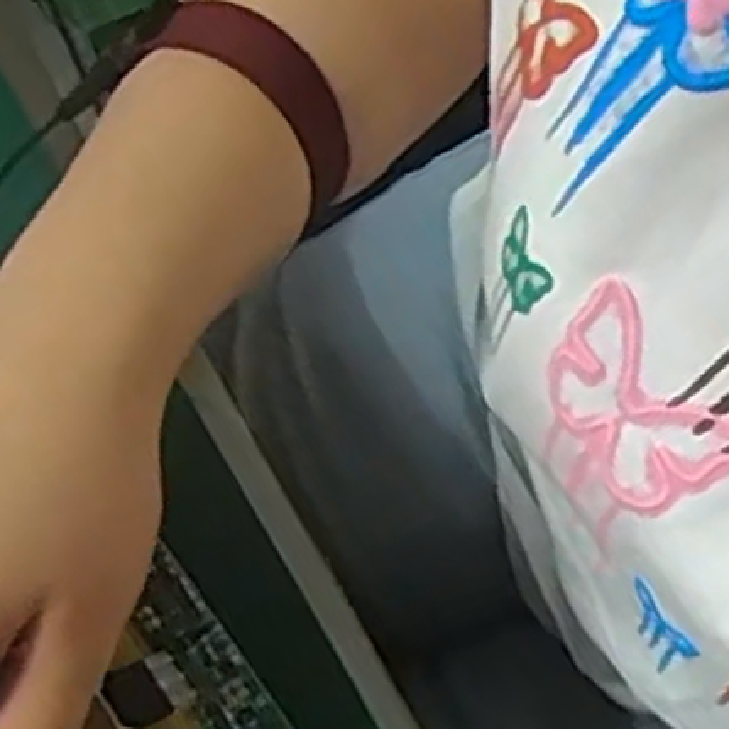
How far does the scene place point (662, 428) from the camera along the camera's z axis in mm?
253

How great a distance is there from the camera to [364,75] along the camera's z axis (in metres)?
0.353

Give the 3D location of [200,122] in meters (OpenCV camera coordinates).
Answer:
(-0.041, -0.060, 0.306)

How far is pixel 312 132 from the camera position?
1.120 feet

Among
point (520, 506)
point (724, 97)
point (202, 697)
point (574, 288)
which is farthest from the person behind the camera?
point (520, 506)

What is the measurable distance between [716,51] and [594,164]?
1.27 inches

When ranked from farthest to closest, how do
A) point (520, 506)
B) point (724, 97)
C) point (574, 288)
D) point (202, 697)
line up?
point (520, 506), point (202, 697), point (574, 288), point (724, 97)

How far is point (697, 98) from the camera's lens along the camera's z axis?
234mm

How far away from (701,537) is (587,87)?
92mm

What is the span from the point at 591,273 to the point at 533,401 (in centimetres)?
3.6

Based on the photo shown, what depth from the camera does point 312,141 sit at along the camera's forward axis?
1.126 ft

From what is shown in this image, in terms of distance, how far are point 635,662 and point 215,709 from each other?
0.110 metres

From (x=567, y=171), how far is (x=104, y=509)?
0.120 metres

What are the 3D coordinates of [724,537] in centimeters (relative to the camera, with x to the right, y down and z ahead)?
(7.0, 3.4, 24.9)

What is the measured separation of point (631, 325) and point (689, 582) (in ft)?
0.173

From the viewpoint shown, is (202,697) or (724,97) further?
(202,697)

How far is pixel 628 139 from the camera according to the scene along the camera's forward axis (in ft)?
0.797

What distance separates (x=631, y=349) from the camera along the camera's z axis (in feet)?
0.832

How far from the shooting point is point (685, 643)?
0.277 metres

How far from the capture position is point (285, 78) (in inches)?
12.89

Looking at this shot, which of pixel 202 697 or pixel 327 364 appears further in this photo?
pixel 327 364

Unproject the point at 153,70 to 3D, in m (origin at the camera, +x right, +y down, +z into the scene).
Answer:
(-0.056, -0.078, 0.327)

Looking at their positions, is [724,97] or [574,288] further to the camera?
[574,288]
